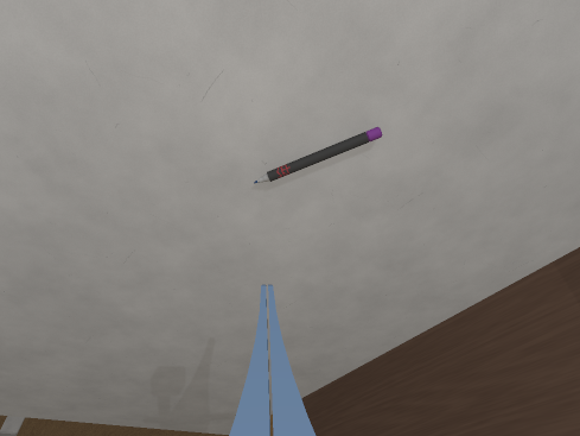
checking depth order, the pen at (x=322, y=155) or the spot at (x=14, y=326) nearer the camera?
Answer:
the pen at (x=322, y=155)
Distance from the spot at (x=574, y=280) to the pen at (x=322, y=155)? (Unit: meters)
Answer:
approx. 0.512 meters
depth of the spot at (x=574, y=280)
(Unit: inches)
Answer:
approx. 19.2 inches
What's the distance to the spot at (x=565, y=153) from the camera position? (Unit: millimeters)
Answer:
approx. 250 millimeters
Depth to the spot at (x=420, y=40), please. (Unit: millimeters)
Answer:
approx. 181 millimeters
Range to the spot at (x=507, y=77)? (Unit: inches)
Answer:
approx. 8.0 inches
